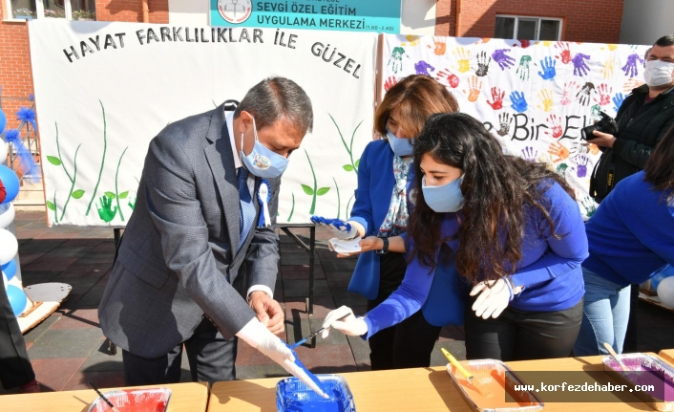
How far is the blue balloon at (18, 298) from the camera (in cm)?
274.2
